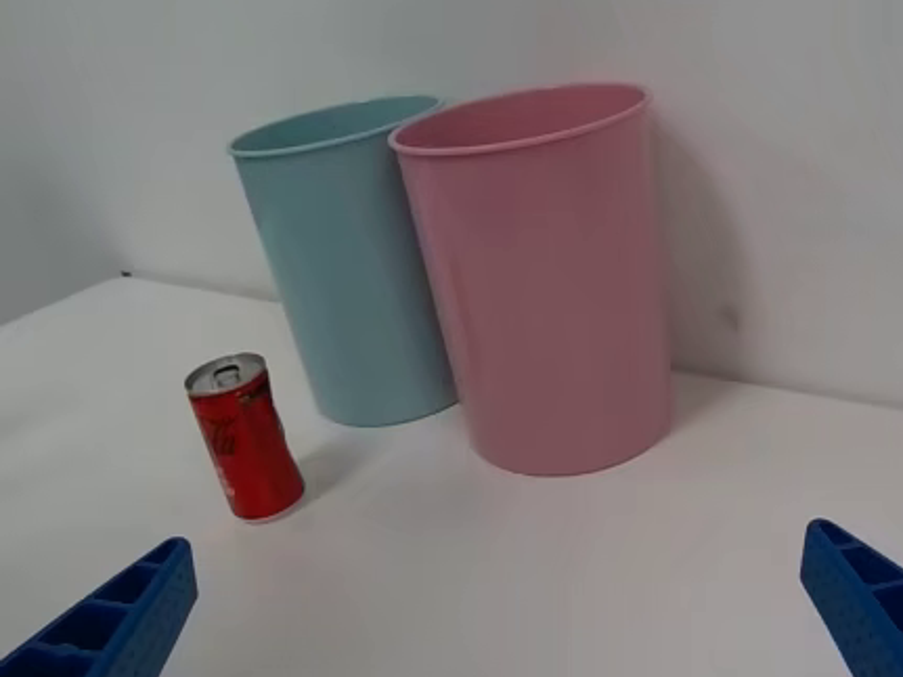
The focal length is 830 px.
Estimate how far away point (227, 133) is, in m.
0.860
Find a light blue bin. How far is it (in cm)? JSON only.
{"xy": [334, 219], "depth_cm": 56.1}
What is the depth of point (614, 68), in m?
0.567
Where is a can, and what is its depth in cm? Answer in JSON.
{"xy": [235, 409], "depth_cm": 51.0}
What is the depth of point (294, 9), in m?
0.723
